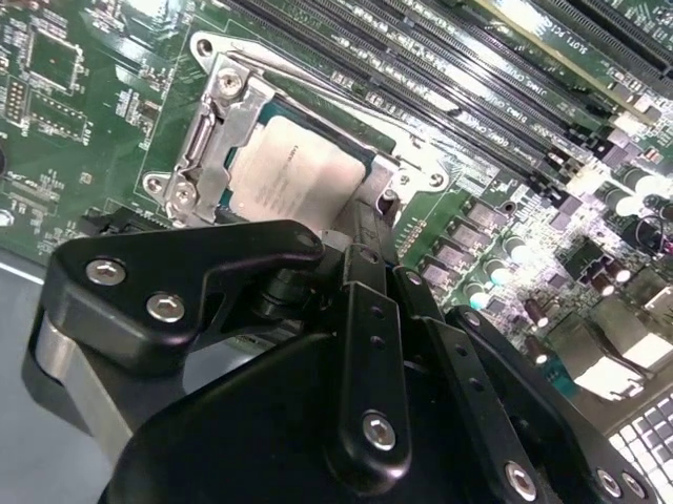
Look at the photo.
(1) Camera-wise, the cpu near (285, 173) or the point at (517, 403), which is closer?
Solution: The point at (517, 403).
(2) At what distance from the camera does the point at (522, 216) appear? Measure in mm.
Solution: 167 millimetres.
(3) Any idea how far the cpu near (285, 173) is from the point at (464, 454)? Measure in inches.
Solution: 4.3 inches.
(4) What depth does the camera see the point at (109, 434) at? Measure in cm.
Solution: 6.4 centimetres.
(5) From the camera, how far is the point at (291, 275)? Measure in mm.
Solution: 107 millimetres.
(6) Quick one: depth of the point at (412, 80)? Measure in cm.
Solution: 14.2 centimetres.
